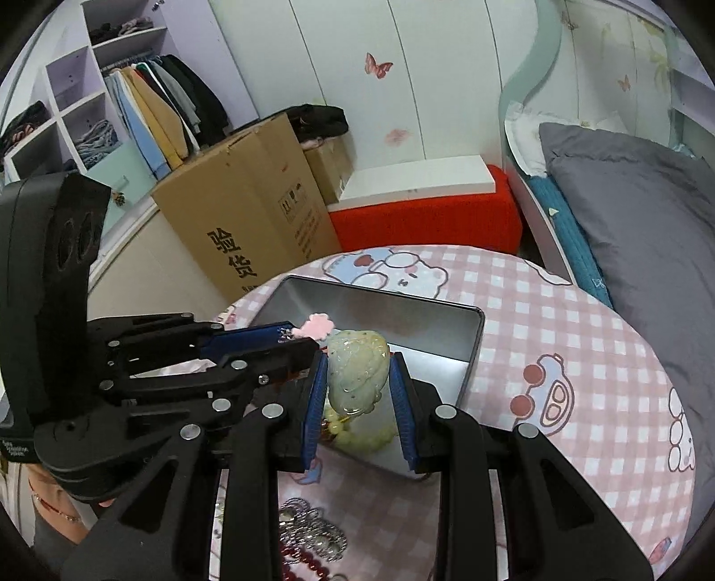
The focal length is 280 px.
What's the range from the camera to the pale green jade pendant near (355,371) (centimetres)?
About 11.5 centimetres
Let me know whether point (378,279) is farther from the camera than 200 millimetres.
Yep
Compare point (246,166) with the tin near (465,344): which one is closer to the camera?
The tin near (465,344)
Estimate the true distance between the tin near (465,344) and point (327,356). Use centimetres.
About 9.7 centimetres
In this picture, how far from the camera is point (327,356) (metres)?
About 0.119 metres
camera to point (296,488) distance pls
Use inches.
About 6.0 inches
